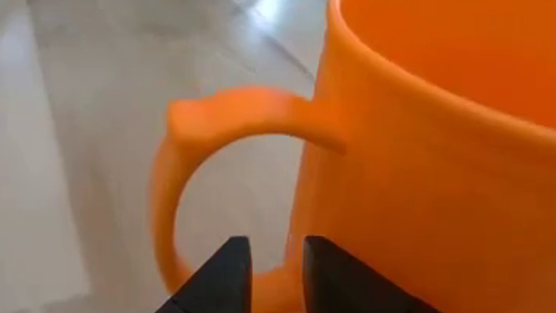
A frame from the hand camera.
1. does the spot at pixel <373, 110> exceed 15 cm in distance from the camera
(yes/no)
No.
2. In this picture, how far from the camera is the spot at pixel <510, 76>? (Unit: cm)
14.1
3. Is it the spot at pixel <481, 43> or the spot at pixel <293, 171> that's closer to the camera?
spot at pixel <481, 43>
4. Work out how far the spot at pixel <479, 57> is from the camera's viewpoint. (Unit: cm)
14.1
